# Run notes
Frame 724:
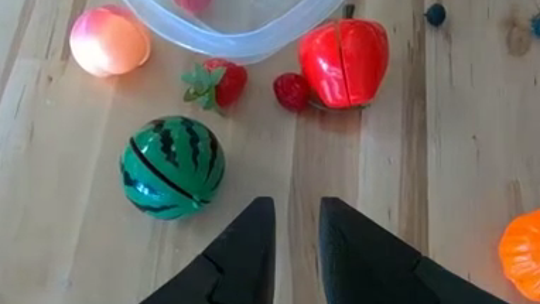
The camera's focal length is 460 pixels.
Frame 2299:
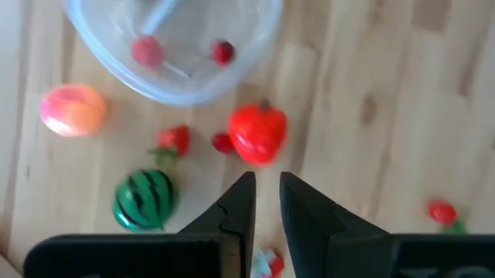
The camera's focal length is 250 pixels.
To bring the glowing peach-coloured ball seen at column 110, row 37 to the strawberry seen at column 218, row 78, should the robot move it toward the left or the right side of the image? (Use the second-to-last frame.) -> Right.
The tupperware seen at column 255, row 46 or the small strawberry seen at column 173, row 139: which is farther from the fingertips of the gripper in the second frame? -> The tupperware.
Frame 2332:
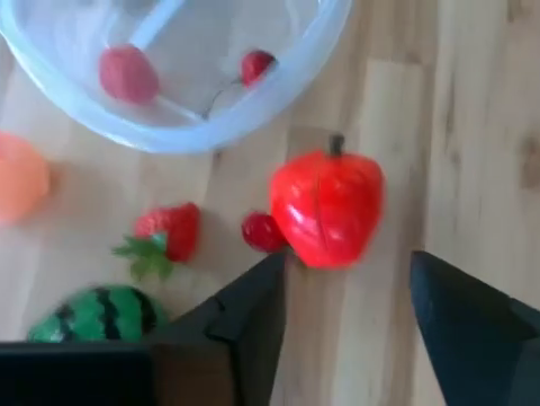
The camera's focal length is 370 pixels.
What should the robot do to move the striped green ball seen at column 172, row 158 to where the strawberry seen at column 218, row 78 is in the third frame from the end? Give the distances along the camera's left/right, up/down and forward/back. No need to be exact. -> Right 2cm, then up 5cm, then forward 5cm.
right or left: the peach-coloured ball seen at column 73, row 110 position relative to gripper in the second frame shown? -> Left.
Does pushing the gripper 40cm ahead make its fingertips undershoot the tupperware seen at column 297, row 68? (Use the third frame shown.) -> No.
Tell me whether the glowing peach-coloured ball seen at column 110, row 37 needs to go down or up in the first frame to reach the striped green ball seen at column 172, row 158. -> Down.
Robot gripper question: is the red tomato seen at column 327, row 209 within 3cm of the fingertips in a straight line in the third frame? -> No.
